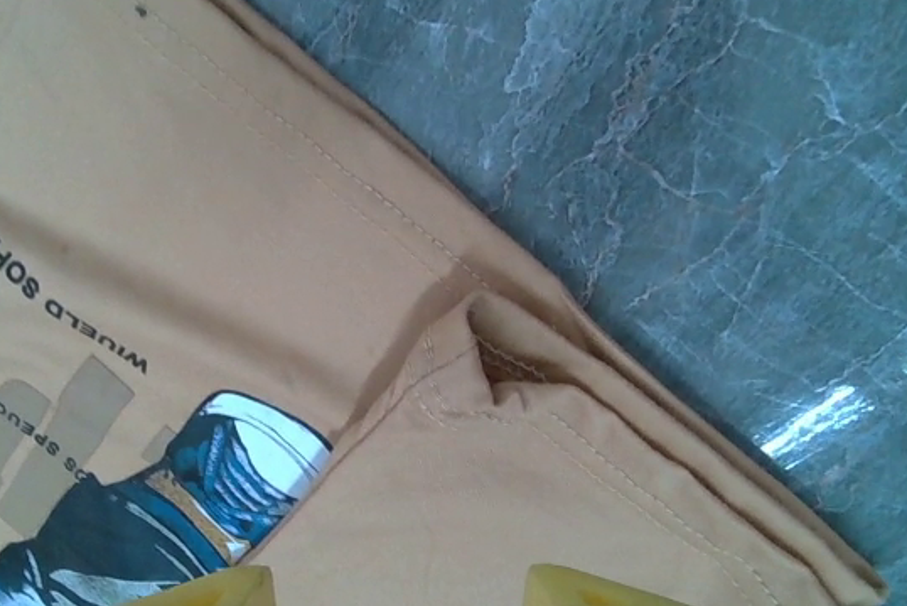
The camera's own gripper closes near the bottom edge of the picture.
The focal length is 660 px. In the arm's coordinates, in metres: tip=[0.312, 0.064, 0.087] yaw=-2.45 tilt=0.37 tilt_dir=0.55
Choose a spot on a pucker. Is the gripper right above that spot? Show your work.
Pucker: at (493, 345)
Going straight down, the gripper lands at: (499, 404)
Gap right in the image ≈ -0.003 m
Gap up in the image ≈ 0.012 m
Image right, in the arm's axes = (cos(yaw), sin(yaw)) = (cos(-2.45), sin(-2.45)) = (-0.770, -0.638)
Image up, in the arm's axes = (-sin(yaw), cos(yaw)) = (0.638, -0.770)
Move = gap right × image right + gap up × image up = -0.003 × (-0.770, -0.638) + 0.012 × (0.638, -0.770) = (0.010, -0.007) m
Goal = tip + move = (0.312, 0.064) + (0.010, -0.007) = (0.322, 0.057) m
Distance to move = √(0.010² + (-0.007)²) = 0.012 m
Lined up (within 0.02 m)? 0.012 < 0.02, so yes
